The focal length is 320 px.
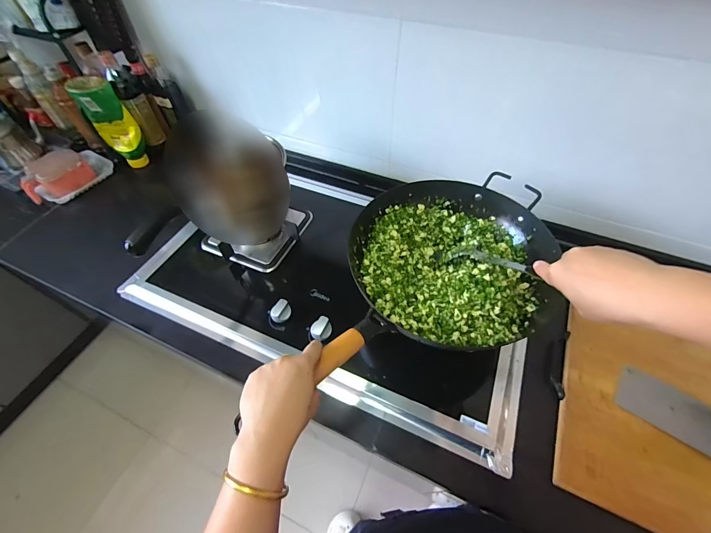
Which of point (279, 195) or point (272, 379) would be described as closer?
point (272, 379)

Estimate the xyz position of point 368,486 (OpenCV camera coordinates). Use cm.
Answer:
(4.5, 74.0, 108.2)

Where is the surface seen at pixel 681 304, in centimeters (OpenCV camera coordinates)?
(23.4, 2.8, 23.1)

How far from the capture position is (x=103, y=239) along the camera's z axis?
1032mm

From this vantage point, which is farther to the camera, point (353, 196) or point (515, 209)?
point (353, 196)

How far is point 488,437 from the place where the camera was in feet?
1.633

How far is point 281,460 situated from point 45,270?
3.319 ft

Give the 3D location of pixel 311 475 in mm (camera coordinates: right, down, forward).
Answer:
(-143, 686, 1058)

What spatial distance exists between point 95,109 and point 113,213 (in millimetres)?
358

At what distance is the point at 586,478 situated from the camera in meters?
0.460

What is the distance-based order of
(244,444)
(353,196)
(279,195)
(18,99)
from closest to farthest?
(244,444), (279,195), (353,196), (18,99)

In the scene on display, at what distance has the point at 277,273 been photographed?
908 mm

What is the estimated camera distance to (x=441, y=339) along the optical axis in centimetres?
48.2

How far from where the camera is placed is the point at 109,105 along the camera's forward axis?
813 mm

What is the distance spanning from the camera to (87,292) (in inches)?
39.21

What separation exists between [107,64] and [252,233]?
0.597 meters

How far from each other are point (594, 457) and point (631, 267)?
14.63 inches

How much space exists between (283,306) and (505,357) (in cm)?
41.6

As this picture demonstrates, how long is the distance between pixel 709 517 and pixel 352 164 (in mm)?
902

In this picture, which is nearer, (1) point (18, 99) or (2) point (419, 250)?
(2) point (419, 250)

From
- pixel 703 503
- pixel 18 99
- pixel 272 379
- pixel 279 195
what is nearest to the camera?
pixel 272 379

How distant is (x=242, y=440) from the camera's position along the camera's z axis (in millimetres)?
286

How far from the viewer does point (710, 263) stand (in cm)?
64.8
